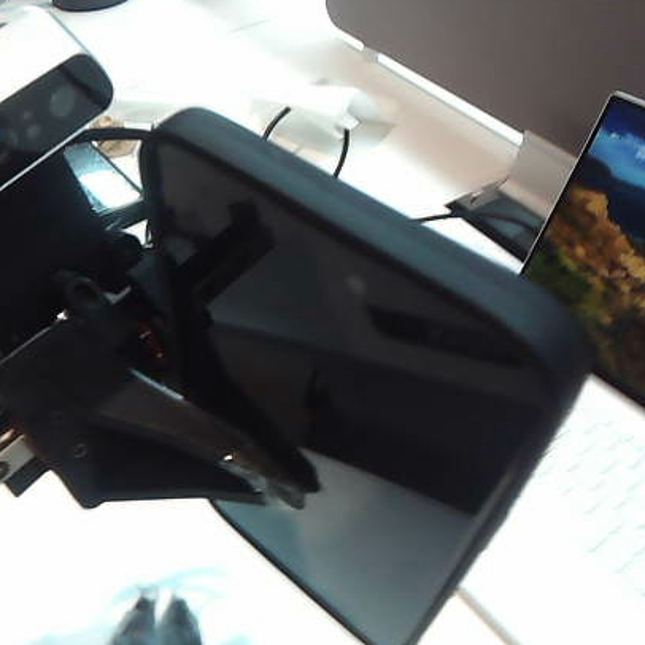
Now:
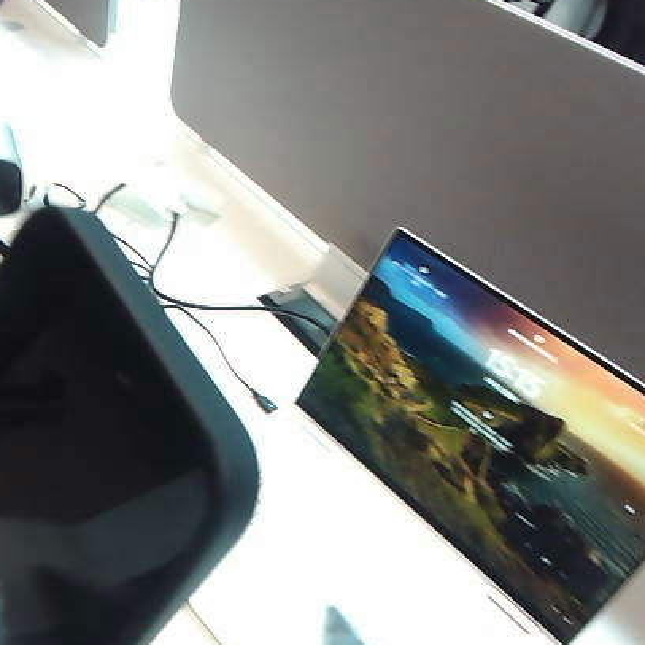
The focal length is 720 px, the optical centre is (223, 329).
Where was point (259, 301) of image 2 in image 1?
[448, 208]
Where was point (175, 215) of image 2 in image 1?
[345, 131]
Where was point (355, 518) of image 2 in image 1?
[587, 431]
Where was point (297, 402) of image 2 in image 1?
hidden
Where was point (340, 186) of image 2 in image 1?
[532, 65]
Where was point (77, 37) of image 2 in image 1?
out of view
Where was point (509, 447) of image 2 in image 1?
out of view
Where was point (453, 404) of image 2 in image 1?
out of view
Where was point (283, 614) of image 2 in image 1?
[512, 535]
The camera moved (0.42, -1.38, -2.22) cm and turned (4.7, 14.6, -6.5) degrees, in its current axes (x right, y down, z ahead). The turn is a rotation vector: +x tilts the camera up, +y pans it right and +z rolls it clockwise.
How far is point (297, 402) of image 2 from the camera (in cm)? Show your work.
Match in image 1: hidden, so can't triangulate
Estimated depth: about 70.1 cm
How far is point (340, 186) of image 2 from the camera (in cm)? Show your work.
Match in image 1: (532, 65)
Lens distortion: small
Without the rotation = (532, 65) rotated by (-4.7, -14.6, 6.5) degrees = (349, 170)
Shift in y = 170 - 186 = -16 px
Pixels from centre = 170 - 329 = -159 px
Depth = (focal length * move down - pixels from centre * move ahead) / shift = (720 * (-1.38) - (-159) * (-2.22)) / (-16) = (-993.6 - 352.98) / (-16) = -1346.58 / (-16) = 84.2 cm
